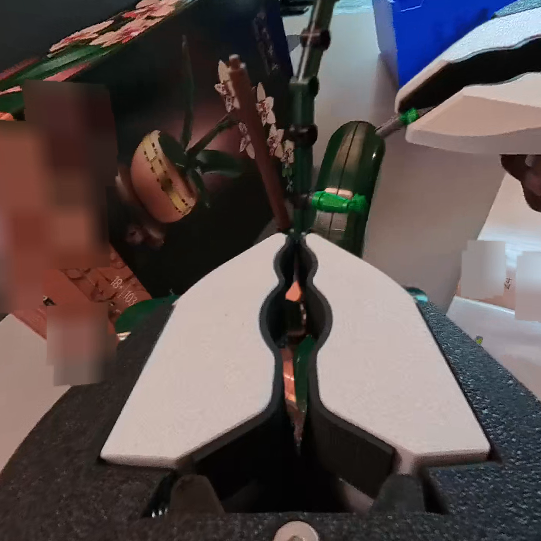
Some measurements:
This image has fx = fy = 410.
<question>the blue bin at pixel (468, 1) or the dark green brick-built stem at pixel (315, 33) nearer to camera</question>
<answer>The dark green brick-built stem, by the look of it.</answer>
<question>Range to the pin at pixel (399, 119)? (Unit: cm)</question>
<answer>It's roughly 15.3 centimeters from the lens.</answer>
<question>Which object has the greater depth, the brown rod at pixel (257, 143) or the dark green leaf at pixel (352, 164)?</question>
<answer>The dark green leaf is further away.</answer>
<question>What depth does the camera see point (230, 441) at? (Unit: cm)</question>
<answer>Close to 6.7 centimeters.</answer>
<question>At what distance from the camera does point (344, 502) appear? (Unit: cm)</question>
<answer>I'd say 21.9 centimeters.</answer>
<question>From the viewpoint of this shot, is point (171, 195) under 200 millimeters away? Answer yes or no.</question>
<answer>No</answer>
